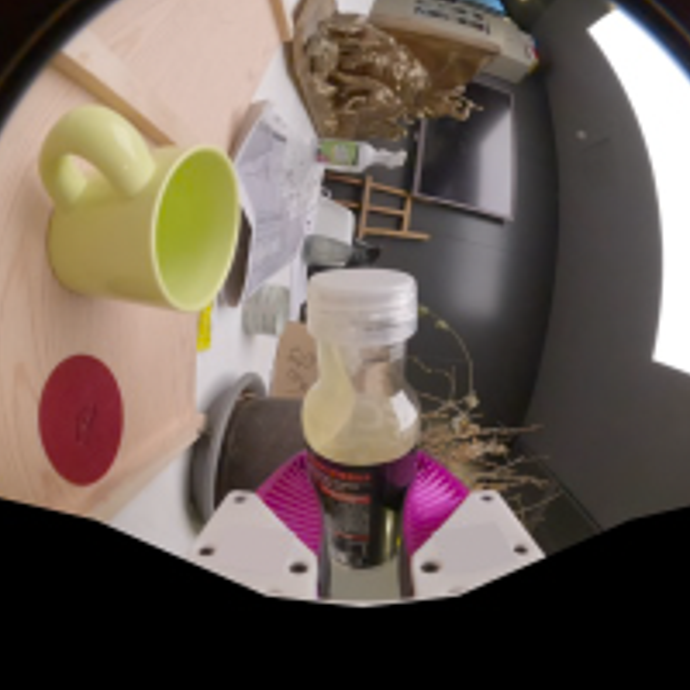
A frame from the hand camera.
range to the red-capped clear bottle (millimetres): Red-capped clear bottle not found.
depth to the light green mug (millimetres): 81
